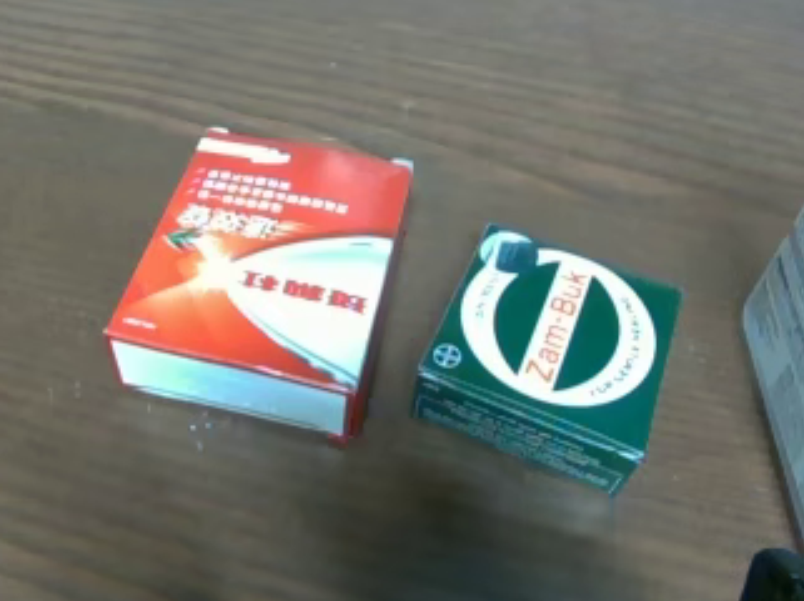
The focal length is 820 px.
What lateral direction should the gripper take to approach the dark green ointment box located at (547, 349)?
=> right
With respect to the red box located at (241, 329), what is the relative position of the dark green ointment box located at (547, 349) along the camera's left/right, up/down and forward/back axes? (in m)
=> right 0.085, down 0.006, forward 0.004
